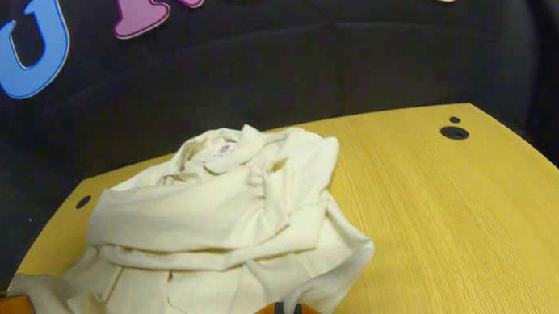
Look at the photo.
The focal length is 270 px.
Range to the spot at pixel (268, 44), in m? 0.423 m
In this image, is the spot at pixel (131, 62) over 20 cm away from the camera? yes
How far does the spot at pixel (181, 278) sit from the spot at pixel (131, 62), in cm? 43.7 cm
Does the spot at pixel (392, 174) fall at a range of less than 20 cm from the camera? no
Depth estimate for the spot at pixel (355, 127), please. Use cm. 48.9 cm
